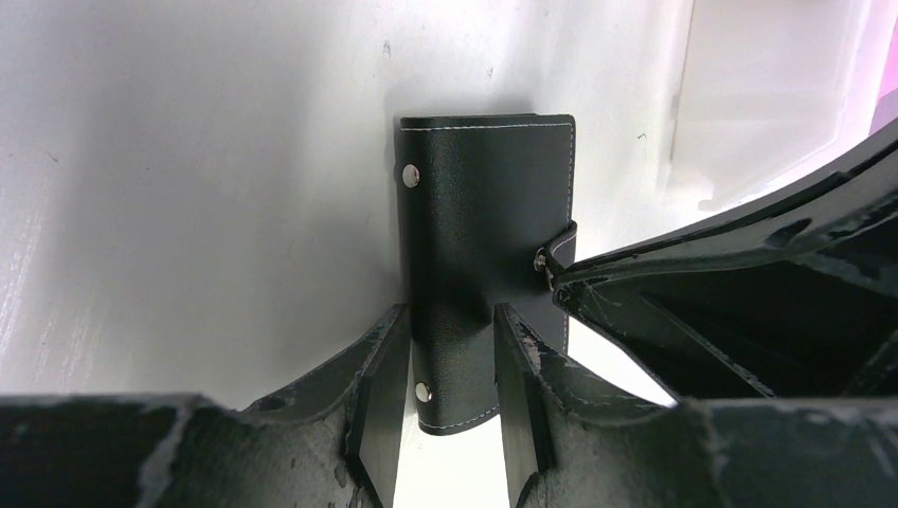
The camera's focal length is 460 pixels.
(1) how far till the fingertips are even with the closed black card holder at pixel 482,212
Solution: 24 millimeters
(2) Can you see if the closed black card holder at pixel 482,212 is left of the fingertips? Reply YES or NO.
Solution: NO
